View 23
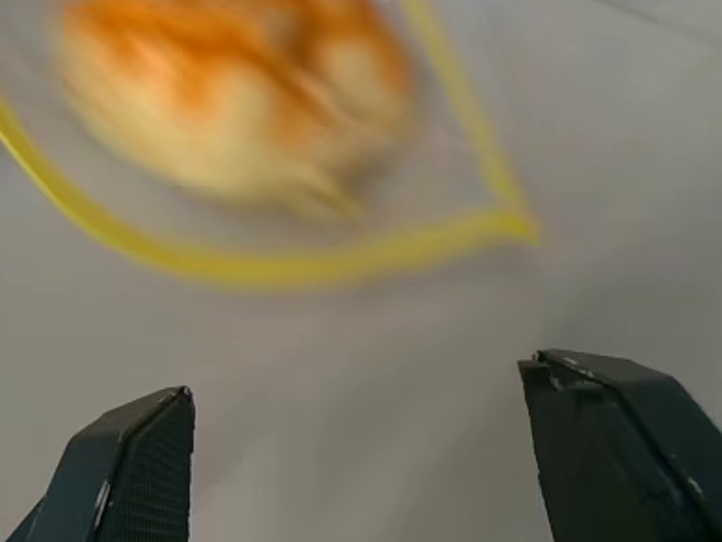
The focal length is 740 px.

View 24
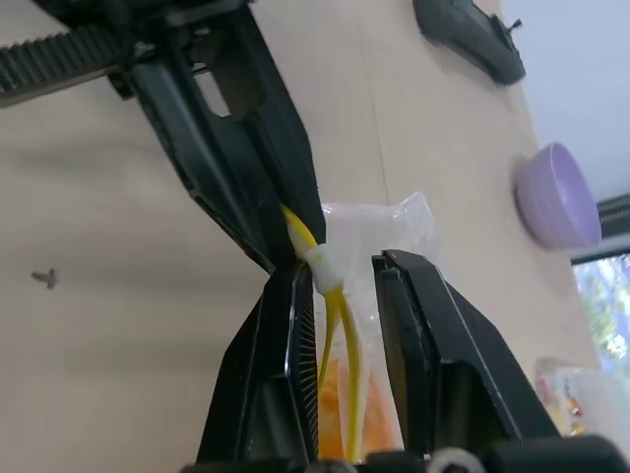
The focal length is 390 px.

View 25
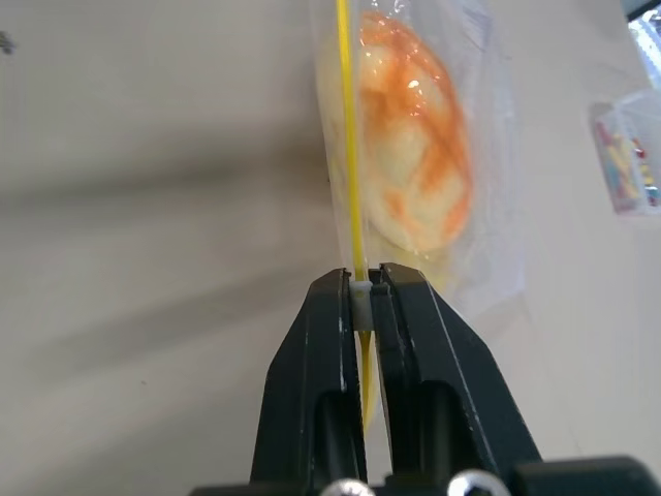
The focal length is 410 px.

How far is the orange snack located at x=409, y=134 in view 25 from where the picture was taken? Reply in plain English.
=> As far as I can tell, the orange snack located at x=409, y=134 in view 25 is 5.6 inches from the camera.
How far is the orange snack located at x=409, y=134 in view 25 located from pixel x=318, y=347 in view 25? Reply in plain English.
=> Taking depth into account, the orange snack located at x=409, y=134 in view 25 and pixel x=318, y=347 in view 25 are 3.9 inches apart.
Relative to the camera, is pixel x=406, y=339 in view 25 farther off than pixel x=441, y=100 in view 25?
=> no
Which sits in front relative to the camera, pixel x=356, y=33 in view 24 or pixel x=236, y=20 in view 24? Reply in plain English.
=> Between pixel x=356, y=33 in view 24 and pixel x=236, y=20 in view 24, the one more in the foreground is pixel x=236, y=20 in view 24.
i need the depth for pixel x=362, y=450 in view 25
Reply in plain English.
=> The camera's distance to pixel x=362, y=450 in view 25 comes out to 2.6 inches.
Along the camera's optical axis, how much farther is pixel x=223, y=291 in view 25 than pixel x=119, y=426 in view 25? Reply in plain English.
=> How much farther pixel x=223, y=291 in view 25 is than pixel x=119, y=426 in view 25 from the camera: 0.9 inches.
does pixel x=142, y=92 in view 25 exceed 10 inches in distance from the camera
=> no
